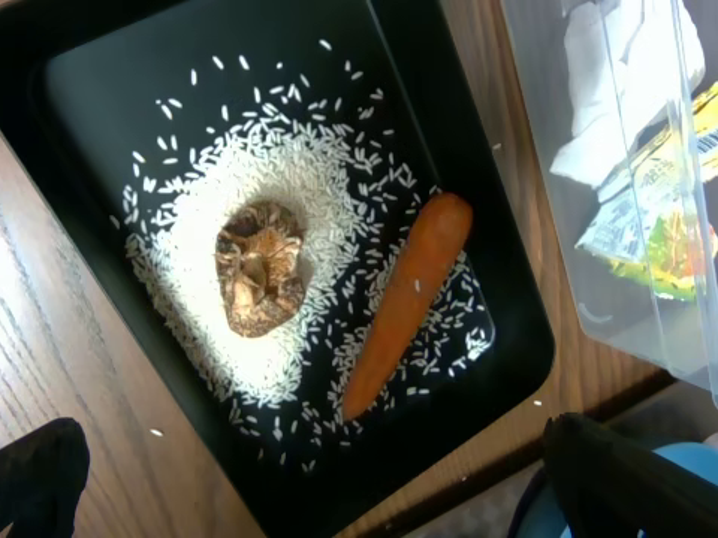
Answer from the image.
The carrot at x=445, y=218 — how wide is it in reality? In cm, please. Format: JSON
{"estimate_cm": 2.4}
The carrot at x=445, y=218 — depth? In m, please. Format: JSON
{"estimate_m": 0.251}
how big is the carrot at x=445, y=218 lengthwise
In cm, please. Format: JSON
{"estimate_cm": 13.4}
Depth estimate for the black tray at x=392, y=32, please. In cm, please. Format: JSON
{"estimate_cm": 24.5}
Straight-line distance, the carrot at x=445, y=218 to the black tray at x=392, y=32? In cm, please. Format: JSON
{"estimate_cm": 9.8}
